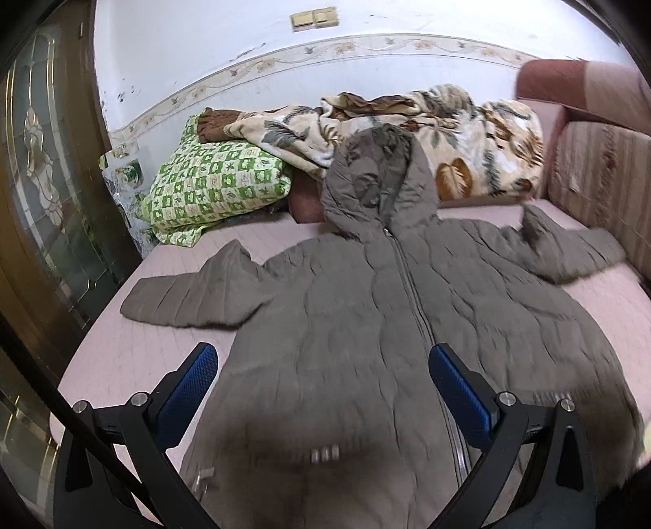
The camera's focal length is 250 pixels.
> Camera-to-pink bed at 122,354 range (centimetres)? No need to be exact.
35
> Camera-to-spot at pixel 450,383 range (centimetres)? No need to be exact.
8
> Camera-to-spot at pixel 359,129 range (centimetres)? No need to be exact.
63
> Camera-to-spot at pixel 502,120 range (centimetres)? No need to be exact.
57
